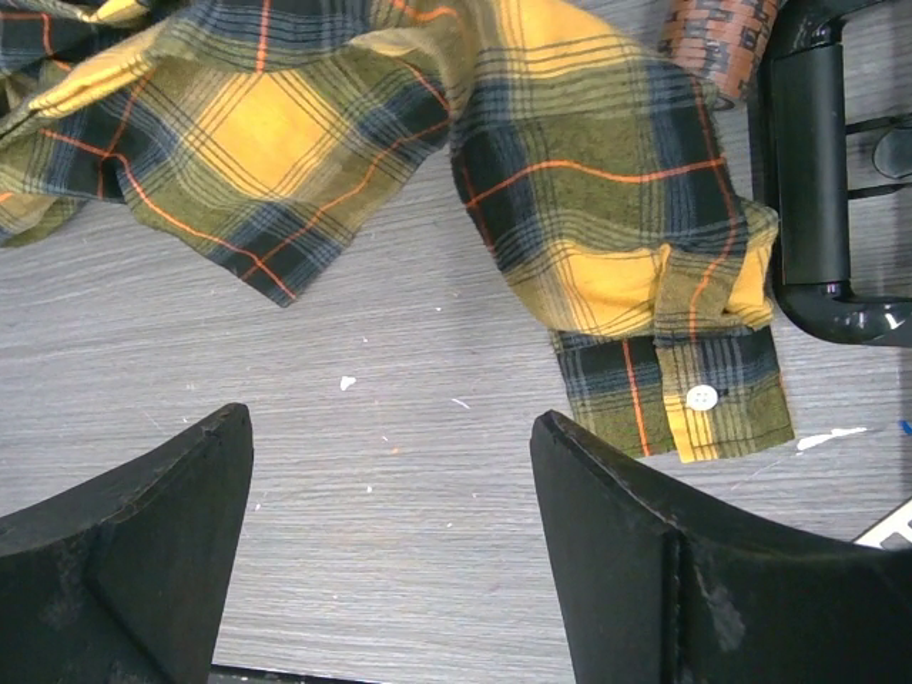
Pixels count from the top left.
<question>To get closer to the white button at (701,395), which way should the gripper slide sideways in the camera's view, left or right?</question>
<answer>right</answer>
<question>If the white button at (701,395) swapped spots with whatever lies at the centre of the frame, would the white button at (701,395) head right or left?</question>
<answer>left</answer>
